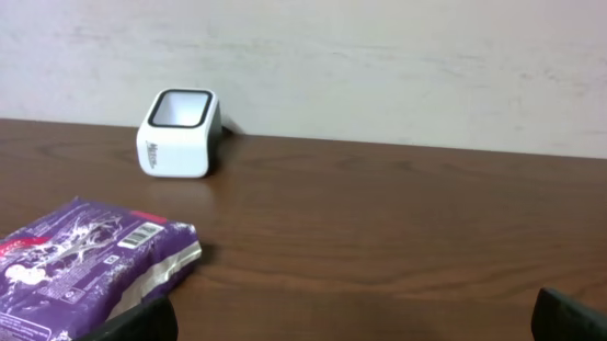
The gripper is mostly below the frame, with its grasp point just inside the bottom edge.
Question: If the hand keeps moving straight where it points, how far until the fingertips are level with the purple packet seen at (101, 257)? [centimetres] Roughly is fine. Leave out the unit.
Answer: 14

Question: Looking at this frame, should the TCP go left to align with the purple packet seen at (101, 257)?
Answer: Yes

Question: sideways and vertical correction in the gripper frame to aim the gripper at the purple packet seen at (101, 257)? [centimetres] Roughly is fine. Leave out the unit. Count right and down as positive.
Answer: -18, 7

